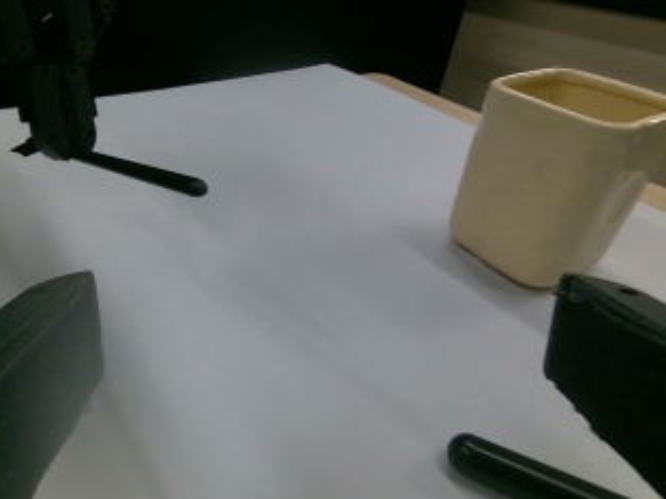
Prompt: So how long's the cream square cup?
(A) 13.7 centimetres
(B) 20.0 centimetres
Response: (A) 13.7 centimetres

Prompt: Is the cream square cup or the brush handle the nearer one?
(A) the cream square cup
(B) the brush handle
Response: (B) the brush handle

